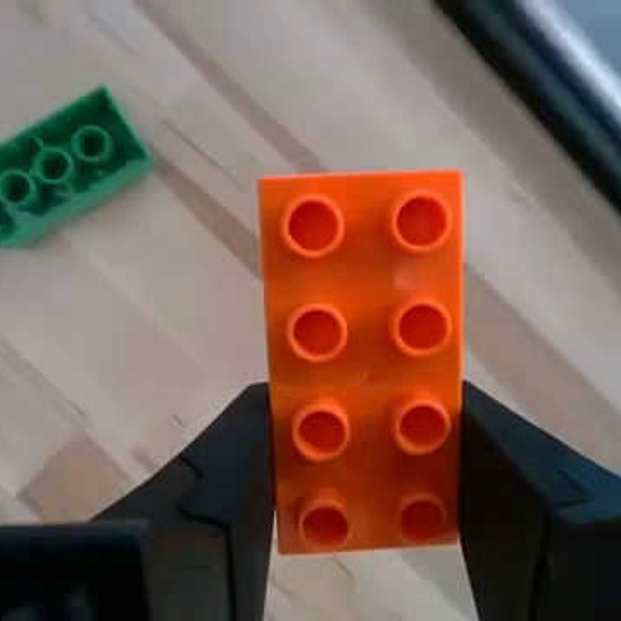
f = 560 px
range to the loose green block @ (54,164) = 8.2 inches
depth at the red-orange eight-stud block @ (363,326) = 3.4 inches
longest extent of the red-orange eight-stud block @ (363,326) = 2.4 inches
required jaw opening for the red-orange eight-stud block @ (363,326) = 1.2 inches
